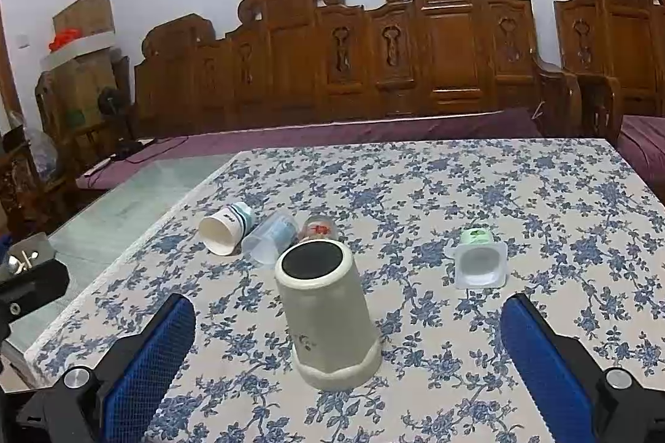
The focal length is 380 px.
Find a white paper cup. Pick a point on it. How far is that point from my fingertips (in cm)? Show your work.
Where the fingertips would meet: pixel (350, 297), depth ≈ 12.9 cm
White paper cup: pixel (221, 229), depth ≈ 57.3 cm
Ahead = object depth - fingertip depth = 57.3 - 12.9 = 44.4 cm
Right of the fingertips ≈ -20.0 cm
Down from the fingertips ≈ 2.1 cm
Straight-line distance = √(ahead² + right² + down²) = √(44.4² + (-20.0)² + 2.1²) = 48.7 cm
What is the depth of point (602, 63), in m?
1.217
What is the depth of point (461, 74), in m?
1.420
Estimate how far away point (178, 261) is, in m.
0.579
